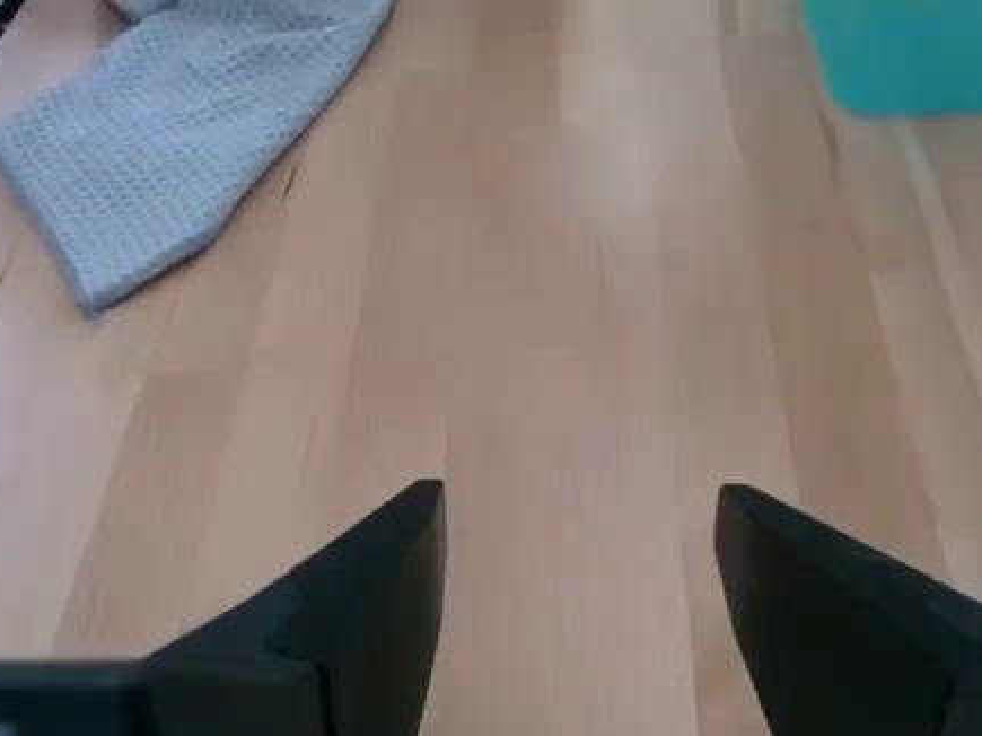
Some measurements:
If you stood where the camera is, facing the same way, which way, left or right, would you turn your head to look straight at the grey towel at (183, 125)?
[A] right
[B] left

B

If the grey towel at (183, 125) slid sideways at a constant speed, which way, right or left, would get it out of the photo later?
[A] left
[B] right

B

